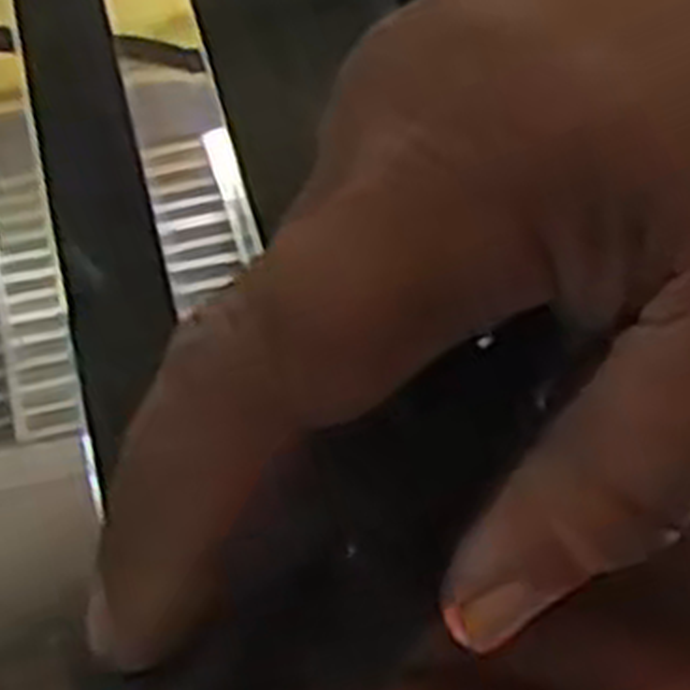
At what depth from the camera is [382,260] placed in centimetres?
17.2

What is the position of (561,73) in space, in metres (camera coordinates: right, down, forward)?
(0.027, -0.033, 0.174)

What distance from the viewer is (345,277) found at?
0.563 feet

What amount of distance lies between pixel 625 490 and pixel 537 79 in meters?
0.057

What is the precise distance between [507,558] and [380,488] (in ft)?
0.065

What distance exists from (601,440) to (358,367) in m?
0.039

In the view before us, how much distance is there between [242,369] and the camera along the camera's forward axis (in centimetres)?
17.1

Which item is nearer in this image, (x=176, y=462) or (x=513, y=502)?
(x=176, y=462)

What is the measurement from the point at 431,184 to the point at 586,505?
5.1cm

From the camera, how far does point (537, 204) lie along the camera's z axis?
0.567 feet

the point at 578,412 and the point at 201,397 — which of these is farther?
the point at 578,412

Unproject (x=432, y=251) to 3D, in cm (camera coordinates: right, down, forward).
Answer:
(1.1, -1.1, 17.2)

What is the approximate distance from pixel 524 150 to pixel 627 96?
0.014 m

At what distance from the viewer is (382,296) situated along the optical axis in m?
0.172

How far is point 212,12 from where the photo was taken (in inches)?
18.83

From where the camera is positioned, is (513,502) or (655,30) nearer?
(655,30)

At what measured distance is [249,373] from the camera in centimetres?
17.1

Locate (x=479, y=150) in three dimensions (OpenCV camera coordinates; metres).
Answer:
(0.016, -0.024, 0.173)

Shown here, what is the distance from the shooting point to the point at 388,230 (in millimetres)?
172

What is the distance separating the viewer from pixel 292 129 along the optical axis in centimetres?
44.7
